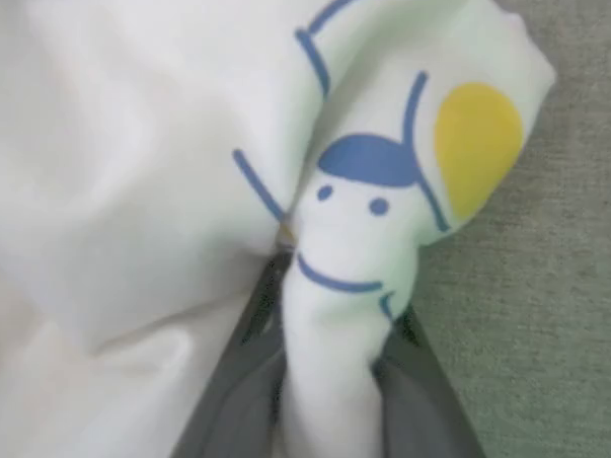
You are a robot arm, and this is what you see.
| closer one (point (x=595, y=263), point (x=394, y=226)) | point (x=394, y=226) |
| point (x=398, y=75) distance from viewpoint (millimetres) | 77 |
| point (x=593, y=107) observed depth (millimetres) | 103 |
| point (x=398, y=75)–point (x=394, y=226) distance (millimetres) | 24 |
